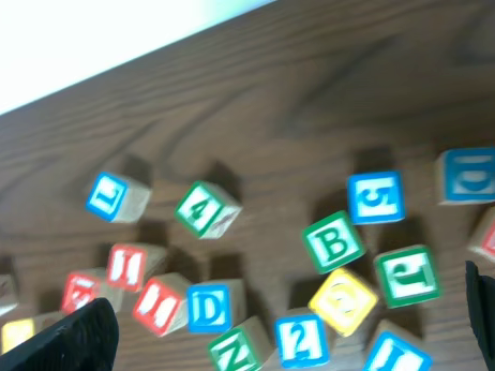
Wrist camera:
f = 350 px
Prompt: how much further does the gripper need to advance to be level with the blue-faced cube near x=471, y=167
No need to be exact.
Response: 12 cm.

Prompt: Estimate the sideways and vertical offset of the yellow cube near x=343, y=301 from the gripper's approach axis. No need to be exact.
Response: Right by 4 cm, down by 8 cm.

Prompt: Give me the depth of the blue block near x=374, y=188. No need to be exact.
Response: 21 cm.

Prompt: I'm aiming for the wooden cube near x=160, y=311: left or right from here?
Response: Left.

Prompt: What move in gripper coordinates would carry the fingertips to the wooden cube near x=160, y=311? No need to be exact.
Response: Left by 8 cm, down by 10 cm, forward by 11 cm.

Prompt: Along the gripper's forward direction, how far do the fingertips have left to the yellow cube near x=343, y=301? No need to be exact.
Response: 9 cm.

